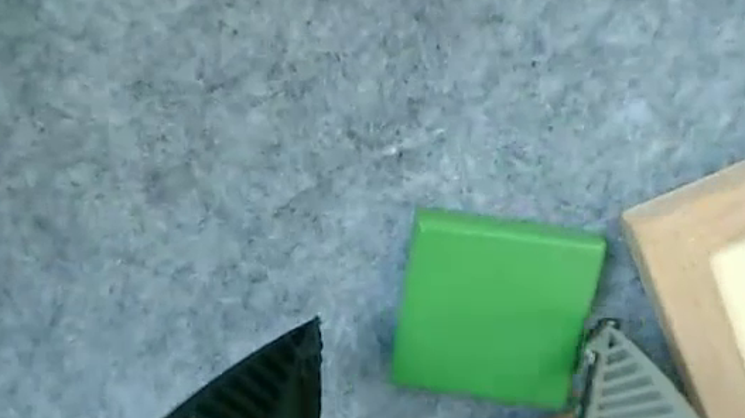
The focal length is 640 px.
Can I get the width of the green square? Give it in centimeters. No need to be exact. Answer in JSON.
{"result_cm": 3}
